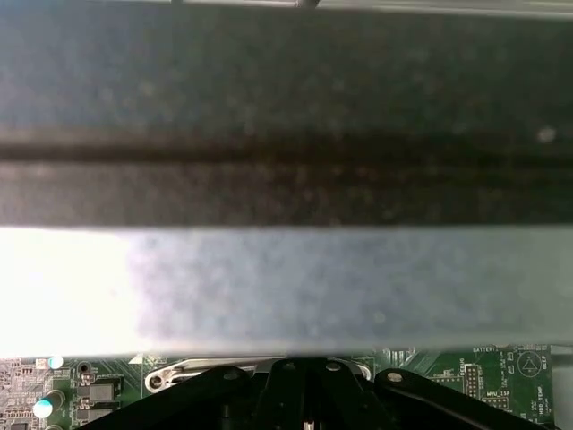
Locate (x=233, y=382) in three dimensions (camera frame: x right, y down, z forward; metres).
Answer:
(-0.015, 0.046, 0.102)

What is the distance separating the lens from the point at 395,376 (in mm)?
110

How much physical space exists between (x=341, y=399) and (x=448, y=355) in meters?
0.10

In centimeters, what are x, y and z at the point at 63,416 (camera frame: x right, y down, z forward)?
(-10.0, 8.8, 15.8)

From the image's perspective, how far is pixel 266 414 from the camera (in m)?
0.08

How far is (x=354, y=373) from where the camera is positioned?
0.12 metres

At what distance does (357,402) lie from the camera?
89 mm

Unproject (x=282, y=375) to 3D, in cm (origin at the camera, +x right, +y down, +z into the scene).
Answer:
(-0.1, 4.6, 10.6)

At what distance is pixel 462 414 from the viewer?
0.278ft

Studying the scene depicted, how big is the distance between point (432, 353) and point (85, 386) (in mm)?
163

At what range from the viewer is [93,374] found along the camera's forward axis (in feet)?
0.53

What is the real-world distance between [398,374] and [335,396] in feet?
0.09

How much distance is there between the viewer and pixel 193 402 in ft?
0.30

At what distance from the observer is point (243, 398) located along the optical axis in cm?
10.3

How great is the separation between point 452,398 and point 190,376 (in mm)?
114

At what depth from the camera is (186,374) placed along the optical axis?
0.532ft
